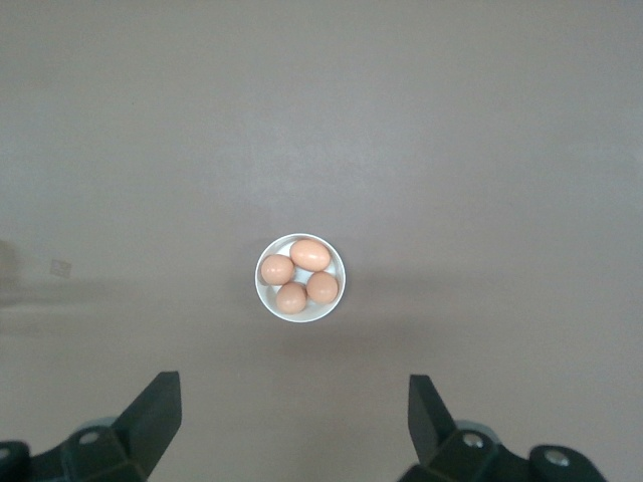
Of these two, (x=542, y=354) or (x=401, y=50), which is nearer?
(x=401, y=50)

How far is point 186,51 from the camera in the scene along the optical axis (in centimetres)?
53.5

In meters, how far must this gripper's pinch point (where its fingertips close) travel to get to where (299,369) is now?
0.43

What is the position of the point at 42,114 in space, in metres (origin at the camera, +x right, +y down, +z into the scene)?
(-0.398, -0.181, 0.545)

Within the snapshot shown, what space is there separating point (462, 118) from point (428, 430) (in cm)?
50.7

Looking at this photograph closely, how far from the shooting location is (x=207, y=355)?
1.882ft

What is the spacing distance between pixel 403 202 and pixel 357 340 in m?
0.21

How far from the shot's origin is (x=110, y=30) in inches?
21.03

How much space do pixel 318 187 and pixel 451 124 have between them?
20.5cm

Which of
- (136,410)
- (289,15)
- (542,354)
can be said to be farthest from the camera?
(542,354)

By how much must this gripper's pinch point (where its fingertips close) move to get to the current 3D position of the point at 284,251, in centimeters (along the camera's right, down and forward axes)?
(-4.4, -4.7, 38.2)

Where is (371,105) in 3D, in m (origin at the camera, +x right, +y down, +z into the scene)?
(0.066, -0.190, 0.540)

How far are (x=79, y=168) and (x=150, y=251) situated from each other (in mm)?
155

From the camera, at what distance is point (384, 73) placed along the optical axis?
0.54m

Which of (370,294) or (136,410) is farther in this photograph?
(370,294)

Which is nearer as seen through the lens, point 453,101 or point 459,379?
point 453,101

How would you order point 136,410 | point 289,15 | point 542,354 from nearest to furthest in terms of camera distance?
1. point 136,410
2. point 289,15
3. point 542,354

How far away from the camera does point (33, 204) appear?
0.56 m

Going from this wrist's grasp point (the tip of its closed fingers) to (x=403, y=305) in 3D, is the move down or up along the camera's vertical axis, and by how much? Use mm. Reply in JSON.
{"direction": "down", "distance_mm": 32}

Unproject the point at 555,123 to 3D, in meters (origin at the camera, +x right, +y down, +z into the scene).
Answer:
(0.323, -0.168, 0.540)

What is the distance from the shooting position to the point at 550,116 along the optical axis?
0.54m

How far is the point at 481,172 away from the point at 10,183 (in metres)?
0.67

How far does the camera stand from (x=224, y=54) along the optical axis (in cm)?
53.5

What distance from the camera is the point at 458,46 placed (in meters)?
0.53

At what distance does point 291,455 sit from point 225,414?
119mm

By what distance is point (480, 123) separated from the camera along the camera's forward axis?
0.54m

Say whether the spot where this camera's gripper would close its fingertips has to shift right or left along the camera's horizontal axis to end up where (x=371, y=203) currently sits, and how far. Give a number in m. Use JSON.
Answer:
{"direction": "right", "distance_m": 0.078}
